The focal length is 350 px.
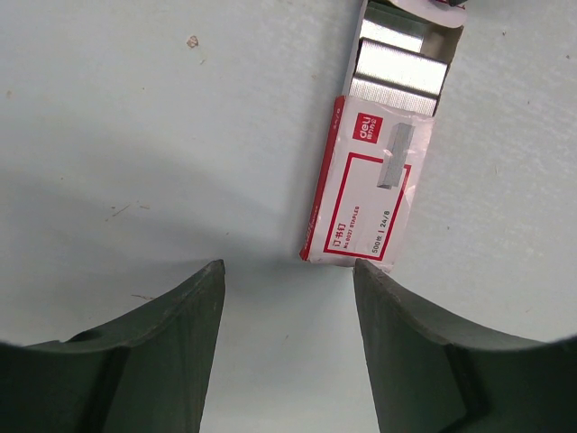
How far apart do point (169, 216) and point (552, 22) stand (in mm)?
180

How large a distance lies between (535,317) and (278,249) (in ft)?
0.482

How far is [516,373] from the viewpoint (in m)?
0.047

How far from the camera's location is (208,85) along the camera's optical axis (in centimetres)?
13.2

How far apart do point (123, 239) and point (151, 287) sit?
2.3cm

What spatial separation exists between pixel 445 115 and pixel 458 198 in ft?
0.125

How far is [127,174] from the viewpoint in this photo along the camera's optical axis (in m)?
0.135

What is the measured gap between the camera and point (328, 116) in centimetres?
14.3

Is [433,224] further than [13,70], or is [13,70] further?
[433,224]

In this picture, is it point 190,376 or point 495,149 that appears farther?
point 495,149

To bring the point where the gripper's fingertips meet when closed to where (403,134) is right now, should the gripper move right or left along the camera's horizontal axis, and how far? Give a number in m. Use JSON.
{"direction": "right", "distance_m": 0.046}

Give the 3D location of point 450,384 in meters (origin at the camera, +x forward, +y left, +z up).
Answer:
(0.060, -0.027, -0.029)

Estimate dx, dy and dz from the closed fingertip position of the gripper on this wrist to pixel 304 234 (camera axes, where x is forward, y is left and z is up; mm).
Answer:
(4, -7, 11)

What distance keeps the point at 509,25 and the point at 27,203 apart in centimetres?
20.5

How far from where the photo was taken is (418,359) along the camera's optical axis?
0.075 meters

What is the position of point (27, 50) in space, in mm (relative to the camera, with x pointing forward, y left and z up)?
(119, 90, 58)

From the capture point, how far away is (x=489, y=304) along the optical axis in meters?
0.181

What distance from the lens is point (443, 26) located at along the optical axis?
0.134 m

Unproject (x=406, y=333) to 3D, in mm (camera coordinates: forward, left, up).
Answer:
(83, -27, -27)

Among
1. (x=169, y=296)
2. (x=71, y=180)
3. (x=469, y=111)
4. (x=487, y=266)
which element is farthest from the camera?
(x=487, y=266)

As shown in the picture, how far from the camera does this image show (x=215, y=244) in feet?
0.484

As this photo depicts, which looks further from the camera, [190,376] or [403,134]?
[403,134]

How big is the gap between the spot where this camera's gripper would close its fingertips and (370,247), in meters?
0.036

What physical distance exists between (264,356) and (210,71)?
0.413ft

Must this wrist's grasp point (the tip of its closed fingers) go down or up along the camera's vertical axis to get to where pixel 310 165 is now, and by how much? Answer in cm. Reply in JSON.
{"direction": "up", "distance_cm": 4.0}

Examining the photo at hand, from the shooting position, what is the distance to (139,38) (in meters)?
0.124

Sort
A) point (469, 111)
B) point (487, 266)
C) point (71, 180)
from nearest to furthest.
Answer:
1. point (71, 180)
2. point (469, 111)
3. point (487, 266)
